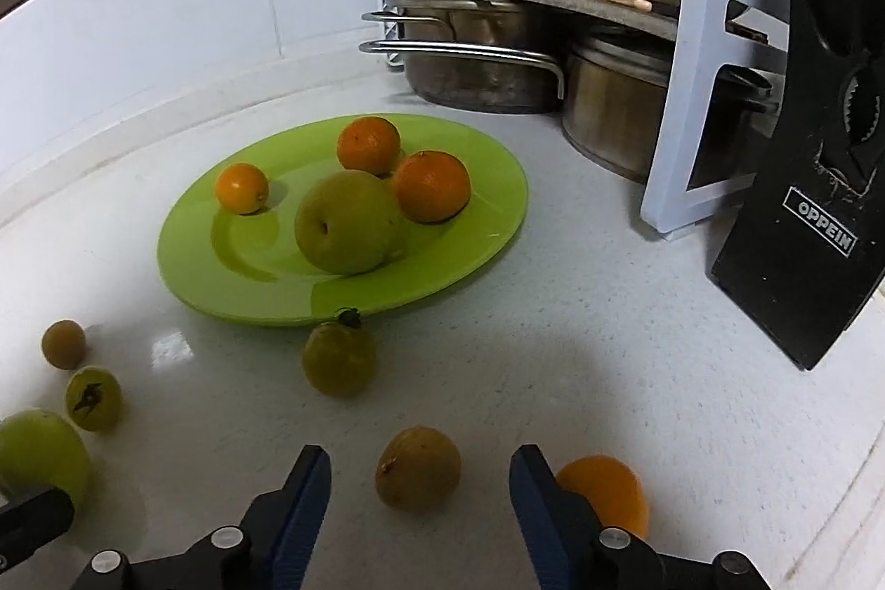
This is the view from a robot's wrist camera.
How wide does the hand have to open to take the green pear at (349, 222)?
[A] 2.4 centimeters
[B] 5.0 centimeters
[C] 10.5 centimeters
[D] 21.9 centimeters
[B]
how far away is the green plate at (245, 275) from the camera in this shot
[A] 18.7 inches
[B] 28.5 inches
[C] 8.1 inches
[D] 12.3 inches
[C]
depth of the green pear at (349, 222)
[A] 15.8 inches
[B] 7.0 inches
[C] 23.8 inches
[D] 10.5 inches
[B]
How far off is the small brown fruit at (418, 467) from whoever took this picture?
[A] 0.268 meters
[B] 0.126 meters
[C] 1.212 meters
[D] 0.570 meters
[B]
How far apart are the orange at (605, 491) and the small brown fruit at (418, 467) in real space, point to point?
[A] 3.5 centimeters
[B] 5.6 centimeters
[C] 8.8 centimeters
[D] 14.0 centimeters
[B]
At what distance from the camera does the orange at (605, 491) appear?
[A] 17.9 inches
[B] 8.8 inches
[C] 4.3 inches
[C]
